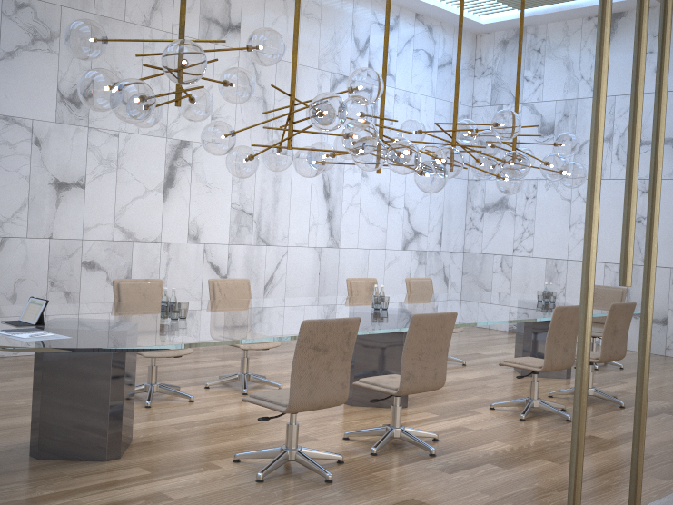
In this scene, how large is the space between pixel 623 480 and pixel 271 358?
485 centimetres

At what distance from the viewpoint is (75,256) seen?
8955 mm

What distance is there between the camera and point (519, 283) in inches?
514

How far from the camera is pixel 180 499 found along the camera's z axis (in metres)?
4.48

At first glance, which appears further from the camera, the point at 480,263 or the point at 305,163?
the point at 480,263

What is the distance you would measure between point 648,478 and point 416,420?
1913 mm

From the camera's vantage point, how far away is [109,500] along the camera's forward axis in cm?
440

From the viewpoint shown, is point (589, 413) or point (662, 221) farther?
point (662, 221)

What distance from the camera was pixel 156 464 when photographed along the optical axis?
508 centimetres

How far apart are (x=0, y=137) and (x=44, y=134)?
0.47m

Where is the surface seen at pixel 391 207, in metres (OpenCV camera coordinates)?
(0.86, -0.70, 12.52)

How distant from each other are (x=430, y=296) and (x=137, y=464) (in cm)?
466

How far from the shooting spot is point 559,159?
798cm

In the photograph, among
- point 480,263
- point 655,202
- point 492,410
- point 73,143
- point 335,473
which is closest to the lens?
point 655,202

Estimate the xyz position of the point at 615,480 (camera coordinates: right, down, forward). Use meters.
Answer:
(1.82, 1.49, 5.24)

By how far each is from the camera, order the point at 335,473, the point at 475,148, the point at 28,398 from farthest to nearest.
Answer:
the point at 475,148 → the point at 28,398 → the point at 335,473

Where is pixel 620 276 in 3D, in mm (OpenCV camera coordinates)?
(527, 45, 1484)

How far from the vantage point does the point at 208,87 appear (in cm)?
1002

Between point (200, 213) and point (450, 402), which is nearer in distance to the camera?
point (450, 402)

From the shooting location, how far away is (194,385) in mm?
7552

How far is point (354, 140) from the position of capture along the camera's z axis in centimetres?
596

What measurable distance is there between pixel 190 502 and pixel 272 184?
6.80 m

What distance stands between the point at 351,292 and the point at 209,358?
176 centimetres
